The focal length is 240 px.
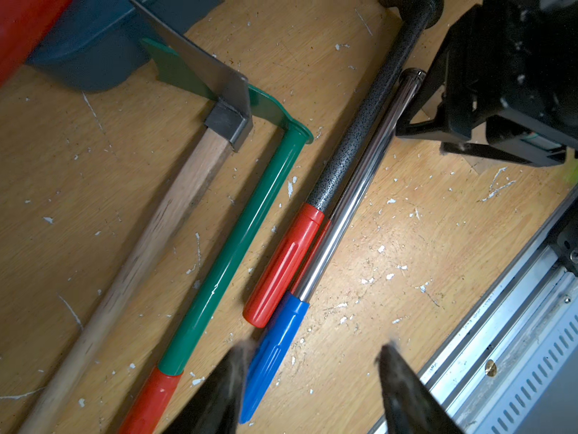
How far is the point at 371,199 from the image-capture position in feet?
0.845

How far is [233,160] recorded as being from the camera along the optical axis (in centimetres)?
24.1

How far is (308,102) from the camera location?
9.86 inches

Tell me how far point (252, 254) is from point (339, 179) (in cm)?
10.8

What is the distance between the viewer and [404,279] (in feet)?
0.851

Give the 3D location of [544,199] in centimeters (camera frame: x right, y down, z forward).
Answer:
(32.1, -2.0, 28.4)

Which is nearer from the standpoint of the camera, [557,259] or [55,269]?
[55,269]

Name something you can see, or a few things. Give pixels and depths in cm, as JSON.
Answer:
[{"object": "green hoe", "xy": [248, 233], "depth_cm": 22.1}, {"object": "small hoe", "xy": [360, 179], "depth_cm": 23.2}, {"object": "wooden-handled hoe", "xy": [162, 233], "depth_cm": 20.9}, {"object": "speckled hoe", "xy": [357, 128], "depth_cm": 22.8}, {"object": "blue grip", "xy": [274, 353], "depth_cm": 21.7}]

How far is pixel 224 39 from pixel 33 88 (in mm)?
166

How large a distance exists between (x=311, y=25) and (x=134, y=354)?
343mm

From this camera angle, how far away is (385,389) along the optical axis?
0.282 ft

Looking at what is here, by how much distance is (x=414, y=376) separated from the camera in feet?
0.241

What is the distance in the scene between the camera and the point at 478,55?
126mm

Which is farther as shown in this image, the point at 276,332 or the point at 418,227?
the point at 418,227

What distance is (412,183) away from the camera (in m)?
0.263

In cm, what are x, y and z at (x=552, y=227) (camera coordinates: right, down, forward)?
(32.9, 1.2, 28.1)

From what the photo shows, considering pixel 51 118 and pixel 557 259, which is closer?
pixel 51 118

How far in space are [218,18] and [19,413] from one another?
0.368m
